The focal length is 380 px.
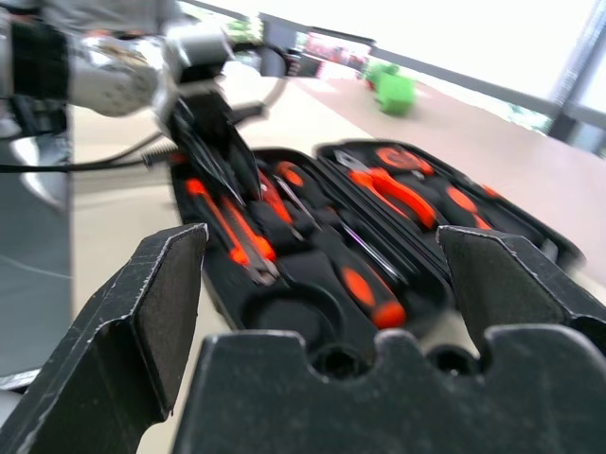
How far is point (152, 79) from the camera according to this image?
1.077 ft

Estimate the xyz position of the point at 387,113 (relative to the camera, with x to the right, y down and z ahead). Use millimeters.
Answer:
(159, -199, 659)

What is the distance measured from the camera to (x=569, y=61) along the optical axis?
73.2cm

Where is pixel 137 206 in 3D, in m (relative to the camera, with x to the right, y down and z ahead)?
(-0.132, -0.016, 0.307)

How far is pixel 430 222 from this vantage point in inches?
12.57

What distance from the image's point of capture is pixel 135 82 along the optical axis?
323 mm

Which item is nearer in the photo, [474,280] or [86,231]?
[474,280]

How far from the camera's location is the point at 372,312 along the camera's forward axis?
228 millimetres

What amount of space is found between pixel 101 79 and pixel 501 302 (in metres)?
0.34

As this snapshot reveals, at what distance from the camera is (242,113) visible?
0.33 metres

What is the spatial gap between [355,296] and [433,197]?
0.17 metres

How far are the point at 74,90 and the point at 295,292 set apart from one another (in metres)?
0.25

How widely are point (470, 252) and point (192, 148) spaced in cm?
25.9

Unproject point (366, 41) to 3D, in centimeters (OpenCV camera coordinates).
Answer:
(18.6, -49.8, 100.1)

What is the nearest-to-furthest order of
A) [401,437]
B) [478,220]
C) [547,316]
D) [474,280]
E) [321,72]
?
[401,437] → [547,316] → [474,280] → [478,220] → [321,72]

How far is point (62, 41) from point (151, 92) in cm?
7.4

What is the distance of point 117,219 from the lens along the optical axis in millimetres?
292

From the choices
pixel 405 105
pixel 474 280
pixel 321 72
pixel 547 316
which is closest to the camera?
pixel 547 316

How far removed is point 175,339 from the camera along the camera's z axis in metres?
0.07

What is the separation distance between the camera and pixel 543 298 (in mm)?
62

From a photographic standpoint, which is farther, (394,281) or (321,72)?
(321,72)

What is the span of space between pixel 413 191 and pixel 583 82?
2.097 ft

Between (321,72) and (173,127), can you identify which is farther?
(321,72)
